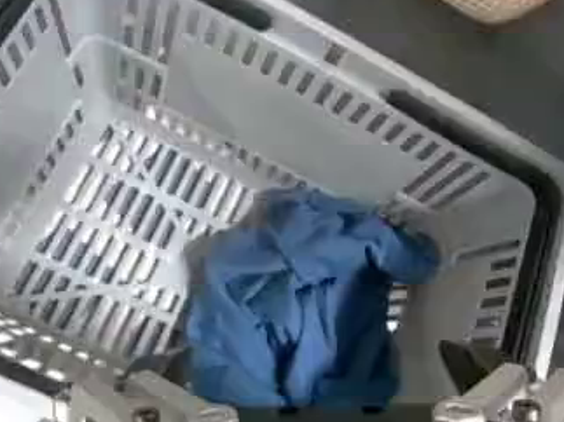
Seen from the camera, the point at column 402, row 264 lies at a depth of 56.0cm.
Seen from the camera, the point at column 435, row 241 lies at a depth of 57.6cm.
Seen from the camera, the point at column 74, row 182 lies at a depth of 56.8cm.
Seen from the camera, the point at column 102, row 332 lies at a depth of 54.3cm.
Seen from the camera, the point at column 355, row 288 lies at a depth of 54.5cm.
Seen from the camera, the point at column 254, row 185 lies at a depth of 61.5cm.
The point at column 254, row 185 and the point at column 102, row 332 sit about 21.1cm from each other.
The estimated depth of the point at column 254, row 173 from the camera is 62.2cm.
